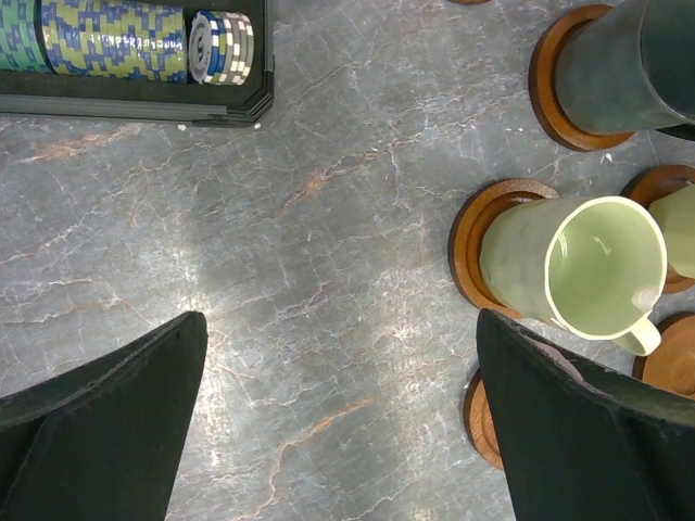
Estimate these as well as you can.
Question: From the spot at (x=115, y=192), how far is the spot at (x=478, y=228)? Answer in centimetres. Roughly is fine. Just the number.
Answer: 26

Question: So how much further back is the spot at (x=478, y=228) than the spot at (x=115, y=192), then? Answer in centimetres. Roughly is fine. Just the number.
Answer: 5

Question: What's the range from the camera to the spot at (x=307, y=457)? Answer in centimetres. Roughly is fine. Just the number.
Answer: 35

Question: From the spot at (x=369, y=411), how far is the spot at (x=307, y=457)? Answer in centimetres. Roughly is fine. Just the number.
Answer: 6

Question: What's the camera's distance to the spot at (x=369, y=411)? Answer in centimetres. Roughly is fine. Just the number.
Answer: 36

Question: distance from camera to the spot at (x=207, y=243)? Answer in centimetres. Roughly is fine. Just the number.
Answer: 32

